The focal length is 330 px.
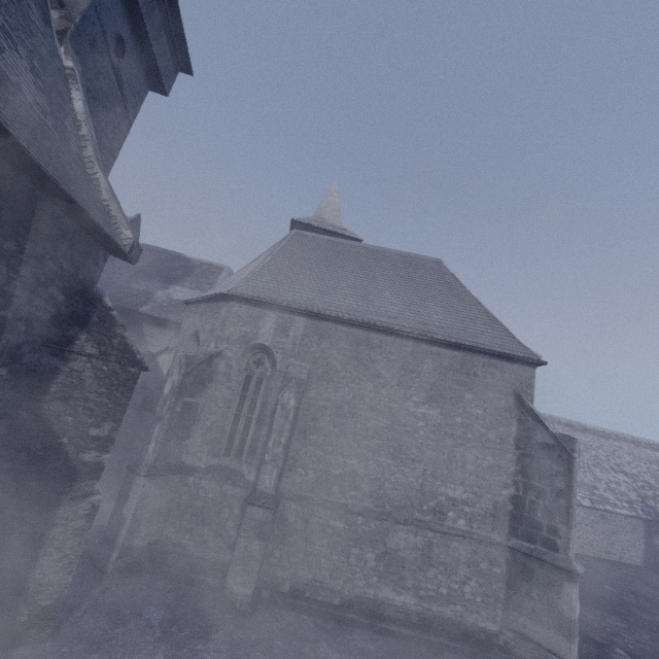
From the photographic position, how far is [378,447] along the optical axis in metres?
9.59

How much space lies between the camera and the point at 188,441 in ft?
31.0

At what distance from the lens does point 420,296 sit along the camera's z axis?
12.2 meters

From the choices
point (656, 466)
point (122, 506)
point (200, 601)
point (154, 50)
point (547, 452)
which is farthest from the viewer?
point (656, 466)

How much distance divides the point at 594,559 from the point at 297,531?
71.7ft

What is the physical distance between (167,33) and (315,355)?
11.0m

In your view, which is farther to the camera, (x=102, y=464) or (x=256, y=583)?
(x=256, y=583)

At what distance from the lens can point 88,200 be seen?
5.52 m

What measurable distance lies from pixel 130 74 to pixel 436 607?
17.0m

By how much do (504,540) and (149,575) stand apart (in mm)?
9247

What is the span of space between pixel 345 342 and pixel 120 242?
6405mm

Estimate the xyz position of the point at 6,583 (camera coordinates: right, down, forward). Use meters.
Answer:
(-5.24, 4.12, 5.35)

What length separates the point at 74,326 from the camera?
236 inches

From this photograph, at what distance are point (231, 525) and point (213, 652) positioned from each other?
9.34ft

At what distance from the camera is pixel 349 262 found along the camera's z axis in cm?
1345

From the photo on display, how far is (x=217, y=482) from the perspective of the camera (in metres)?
9.20

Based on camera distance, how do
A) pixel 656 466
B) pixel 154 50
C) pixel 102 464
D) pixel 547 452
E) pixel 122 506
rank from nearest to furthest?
pixel 102 464 → pixel 122 506 → pixel 547 452 → pixel 154 50 → pixel 656 466

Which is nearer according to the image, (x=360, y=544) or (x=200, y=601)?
(x=200, y=601)

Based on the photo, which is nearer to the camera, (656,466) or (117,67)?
(117,67)

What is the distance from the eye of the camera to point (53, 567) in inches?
226

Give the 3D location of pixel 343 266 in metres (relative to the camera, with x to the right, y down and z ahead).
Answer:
(0.56, -2.53, 13.16)

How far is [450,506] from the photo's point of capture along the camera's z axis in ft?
30.2

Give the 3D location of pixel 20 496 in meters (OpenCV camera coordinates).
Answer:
(-5.16, 2.79, 5.49)
